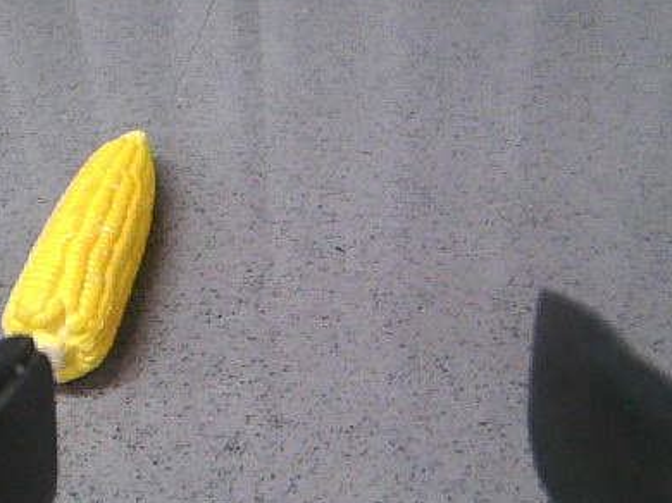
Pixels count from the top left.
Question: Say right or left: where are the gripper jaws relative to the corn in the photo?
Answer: right

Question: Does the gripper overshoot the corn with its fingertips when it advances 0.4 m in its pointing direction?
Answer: Yes.

